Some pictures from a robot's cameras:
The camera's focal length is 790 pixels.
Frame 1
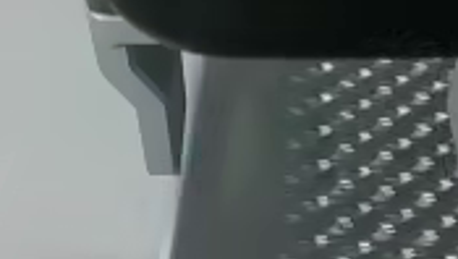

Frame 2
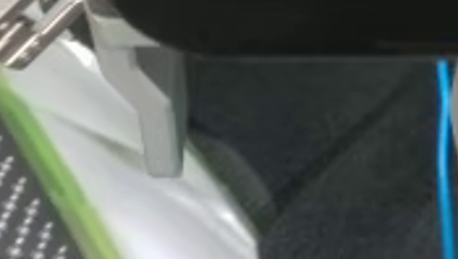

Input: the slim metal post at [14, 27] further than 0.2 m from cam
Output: yes
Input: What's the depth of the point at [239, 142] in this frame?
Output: 1.106 m
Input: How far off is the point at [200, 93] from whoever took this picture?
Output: 1.112 m
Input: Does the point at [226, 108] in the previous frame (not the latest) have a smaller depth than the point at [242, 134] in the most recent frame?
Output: yes
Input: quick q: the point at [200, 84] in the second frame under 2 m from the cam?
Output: yes
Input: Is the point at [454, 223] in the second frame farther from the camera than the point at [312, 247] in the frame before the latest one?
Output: yes
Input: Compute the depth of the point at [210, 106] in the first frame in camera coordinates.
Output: 0.380 m
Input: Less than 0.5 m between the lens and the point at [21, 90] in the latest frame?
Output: no
